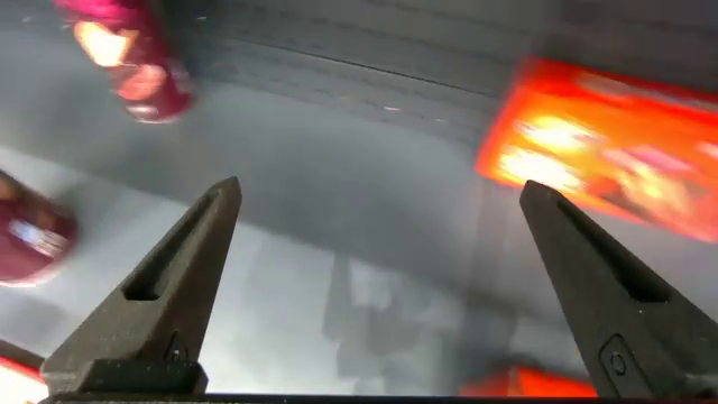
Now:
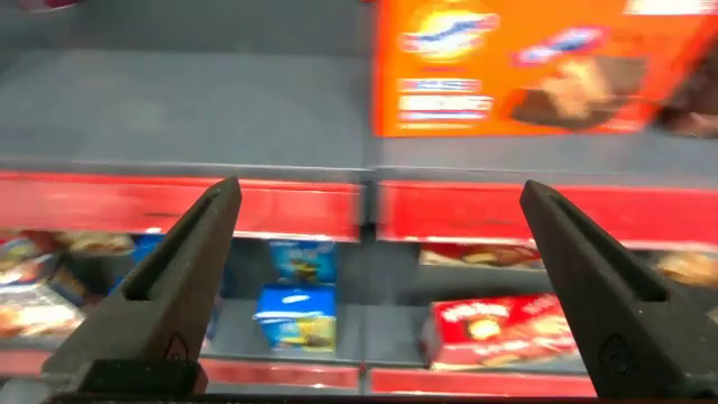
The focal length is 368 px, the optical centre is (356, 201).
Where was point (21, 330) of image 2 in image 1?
hidden
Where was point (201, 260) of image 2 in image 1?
on the gripper
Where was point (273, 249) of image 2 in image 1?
hidden
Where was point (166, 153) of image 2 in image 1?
out of view
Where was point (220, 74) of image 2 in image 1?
[309, 291]
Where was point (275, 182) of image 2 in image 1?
out of view
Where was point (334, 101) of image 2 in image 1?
[419, 376]
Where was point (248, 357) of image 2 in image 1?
out of view
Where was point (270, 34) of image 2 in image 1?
[370, 230]
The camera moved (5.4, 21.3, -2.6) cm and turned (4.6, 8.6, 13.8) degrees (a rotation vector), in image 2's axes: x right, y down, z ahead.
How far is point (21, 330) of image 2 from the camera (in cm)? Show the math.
Same point in image 1: hidden, so can't triangulate
Depth by eye ≈ 54.7 cm
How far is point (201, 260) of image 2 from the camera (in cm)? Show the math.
Same point in image 1: it moves with the camera, so can't triangulate
Depth by eye ≈ 9.1 cm
